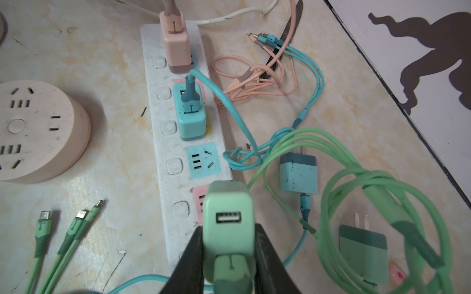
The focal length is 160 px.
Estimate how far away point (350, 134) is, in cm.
26.5
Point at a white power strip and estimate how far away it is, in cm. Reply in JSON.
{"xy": [159, 142], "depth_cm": 18.2}
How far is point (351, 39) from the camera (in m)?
0.36
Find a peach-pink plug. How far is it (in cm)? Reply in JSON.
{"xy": [176, 42], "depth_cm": 16.9}
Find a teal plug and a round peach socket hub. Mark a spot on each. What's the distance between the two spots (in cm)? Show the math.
Teal plug: at (191, 122), depth ≈ 14.6 cm
Round peach socket hub: at (38, 132), depth ≈ 16.5 cm
Gap in the image plane ≈ 15.9 cm
Depth gap = 16.5 - 14.6 = 1.9 cm
Distance = √(gap in the image plane² + depth gap²) = √(15.9² + 1.9²) = 16.0 cm
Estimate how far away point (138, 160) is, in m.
0.20
